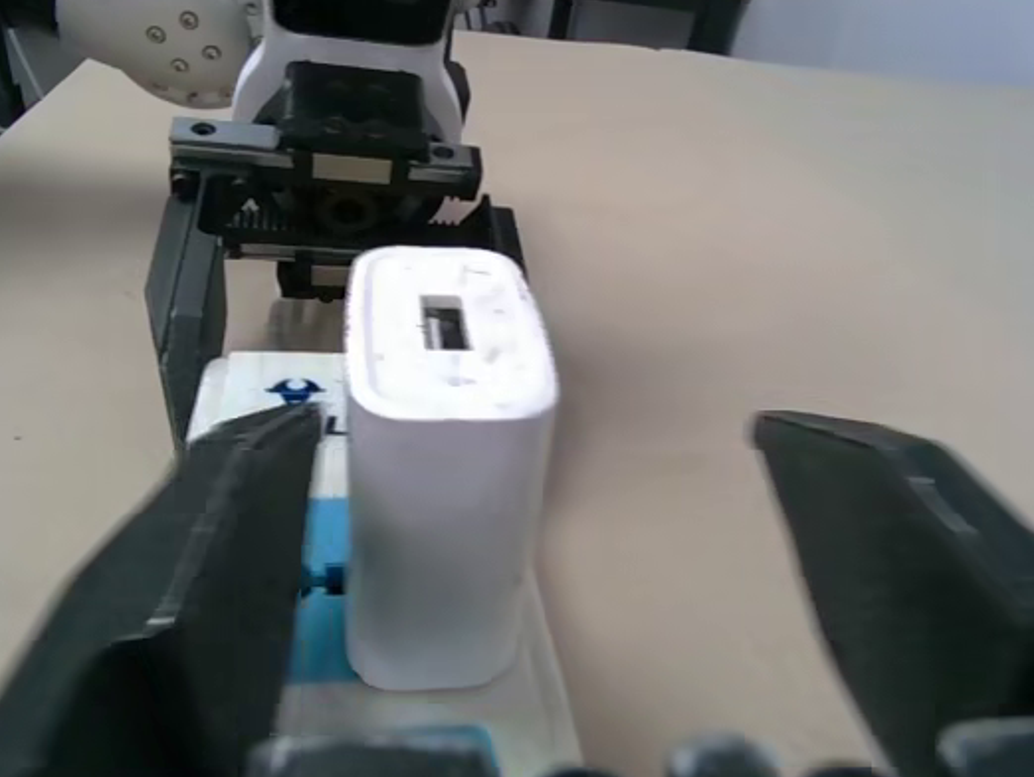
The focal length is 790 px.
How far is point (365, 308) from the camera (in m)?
0.108
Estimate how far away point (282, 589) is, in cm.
8.8
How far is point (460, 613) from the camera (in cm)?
10.9
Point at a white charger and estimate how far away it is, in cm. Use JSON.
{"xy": [448, 476], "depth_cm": 9.5}
